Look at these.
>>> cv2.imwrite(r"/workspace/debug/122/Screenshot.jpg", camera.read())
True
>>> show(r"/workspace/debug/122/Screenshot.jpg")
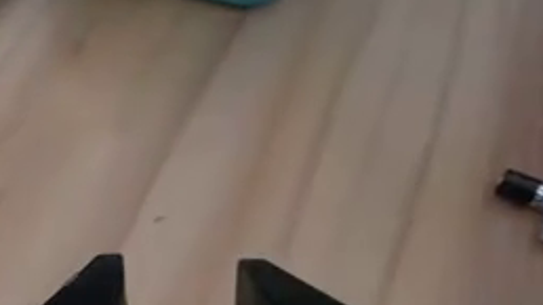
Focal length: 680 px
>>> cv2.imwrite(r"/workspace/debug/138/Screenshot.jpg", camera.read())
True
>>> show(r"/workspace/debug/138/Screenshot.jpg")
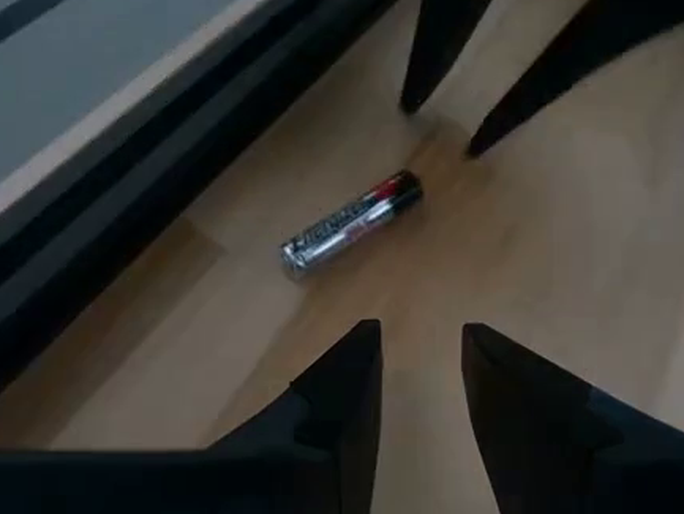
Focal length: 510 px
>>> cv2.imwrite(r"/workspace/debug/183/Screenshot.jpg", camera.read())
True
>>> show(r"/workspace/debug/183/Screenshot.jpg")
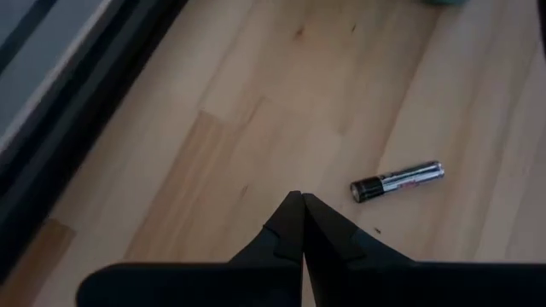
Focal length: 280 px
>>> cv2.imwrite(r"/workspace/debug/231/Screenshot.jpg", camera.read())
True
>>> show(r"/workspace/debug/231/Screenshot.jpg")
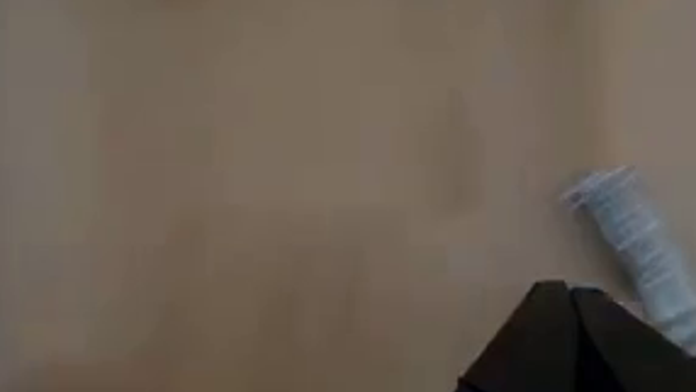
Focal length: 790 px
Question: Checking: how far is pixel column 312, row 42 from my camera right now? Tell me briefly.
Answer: Roughly 120 mm.

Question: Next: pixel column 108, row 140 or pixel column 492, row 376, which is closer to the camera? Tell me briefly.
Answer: Pixel column 492, row 376 sits closer.

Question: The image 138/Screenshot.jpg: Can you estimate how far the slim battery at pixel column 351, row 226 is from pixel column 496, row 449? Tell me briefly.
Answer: Straight line: 67 mm.

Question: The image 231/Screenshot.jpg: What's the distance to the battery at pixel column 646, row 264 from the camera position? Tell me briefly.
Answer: 113 mm, roughly.

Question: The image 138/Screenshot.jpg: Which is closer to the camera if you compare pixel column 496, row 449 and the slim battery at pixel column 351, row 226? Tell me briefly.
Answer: Pretty sure it's pixel column 496, row 449.

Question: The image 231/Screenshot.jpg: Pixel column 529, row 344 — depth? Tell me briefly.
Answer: Maybe 83 mm.

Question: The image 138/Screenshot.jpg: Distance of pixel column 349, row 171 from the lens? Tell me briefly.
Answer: 146 mm, roughly.

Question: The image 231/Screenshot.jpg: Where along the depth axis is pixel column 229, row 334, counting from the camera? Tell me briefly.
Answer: About 116 mm.

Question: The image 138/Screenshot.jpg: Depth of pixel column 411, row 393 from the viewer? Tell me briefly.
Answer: Somewhere near 123 mm.

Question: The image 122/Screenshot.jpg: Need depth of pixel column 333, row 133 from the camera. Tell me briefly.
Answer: Pixel column 333, row 133 sits about 293 mm away.

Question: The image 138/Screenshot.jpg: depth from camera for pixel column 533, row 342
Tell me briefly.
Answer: Looks like 131 mm.

